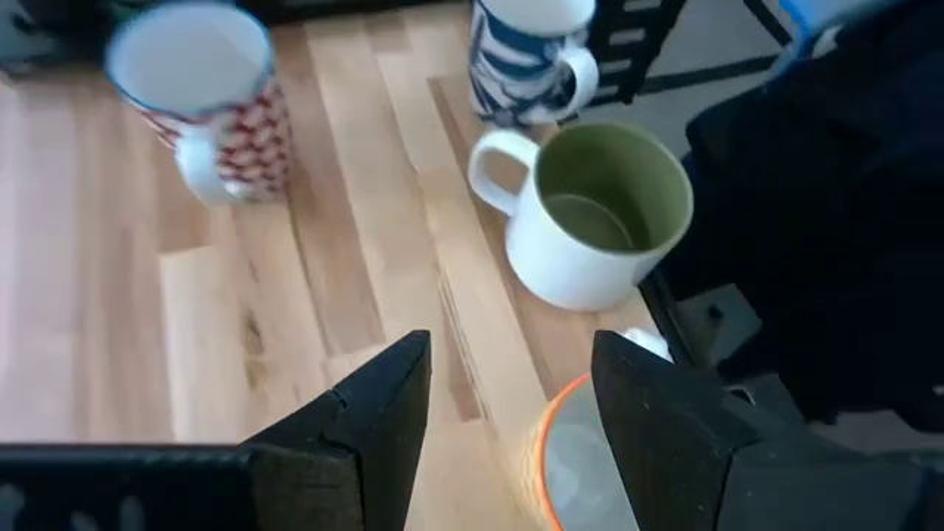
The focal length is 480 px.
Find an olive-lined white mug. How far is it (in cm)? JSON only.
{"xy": [598, 211], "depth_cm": 36.3}
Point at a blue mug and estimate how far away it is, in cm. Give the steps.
Position in the image: (533, 65)
Opposite edges: (469, 63), (595, 63)
Span in the image = 595 − 469 = 126 px
True span ≈ 8.8 cm
Depth = focal length × true span / span in the image = 480 × 8.8 / 126 = 33.5 cm
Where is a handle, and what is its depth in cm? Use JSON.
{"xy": [499, 140], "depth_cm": 29.3}
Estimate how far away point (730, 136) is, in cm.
71.9
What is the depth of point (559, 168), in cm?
32.7
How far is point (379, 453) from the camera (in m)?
0.06
